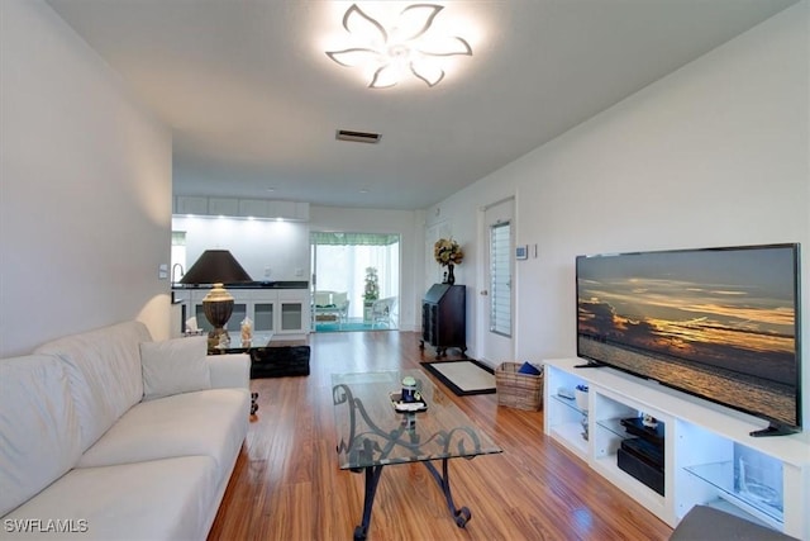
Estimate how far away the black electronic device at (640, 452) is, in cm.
195.3
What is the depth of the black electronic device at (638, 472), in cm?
193.6
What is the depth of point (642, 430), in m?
2.07
